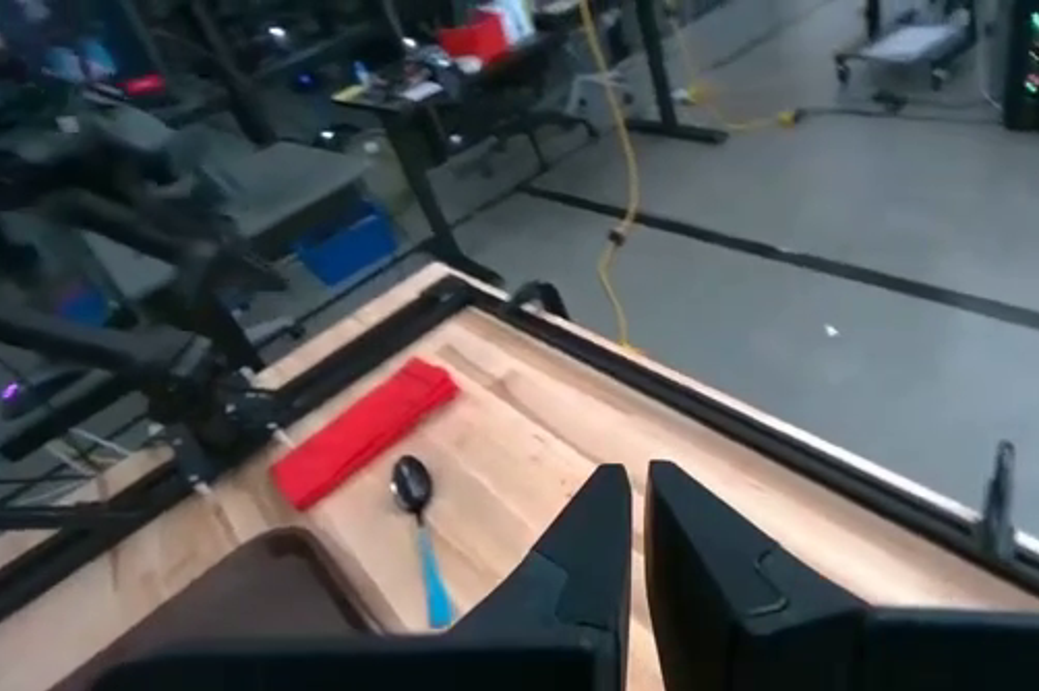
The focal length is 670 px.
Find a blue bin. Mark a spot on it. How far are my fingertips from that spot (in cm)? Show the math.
Where the fingertips would meet: at (633, 490), depth ≈ 10.9 cm
Blue bin: at (350, 249), depth ≈ 327.2 cm
Forward = object depth − fingertip depth = 327.2 − 10.9 = 316.3 cm
Right of the fingertips ≈ -107.8 cm
Down from the fingertips ≈ -64.2 cm
Total distance = √(forward² + right² + down²) = √(316.3² + (-107.8)² + (-64.2)²) = 340.3 cm
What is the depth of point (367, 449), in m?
0.751
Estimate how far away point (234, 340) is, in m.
1.144
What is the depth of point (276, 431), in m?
0.843
